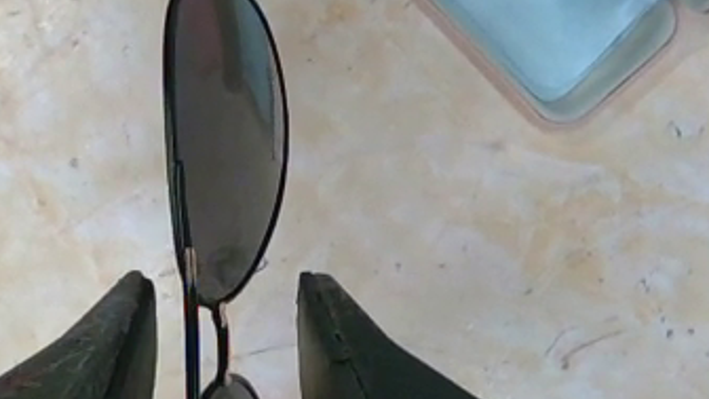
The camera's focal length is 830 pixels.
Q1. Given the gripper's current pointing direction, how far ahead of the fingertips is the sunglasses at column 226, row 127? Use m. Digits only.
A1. 0.022

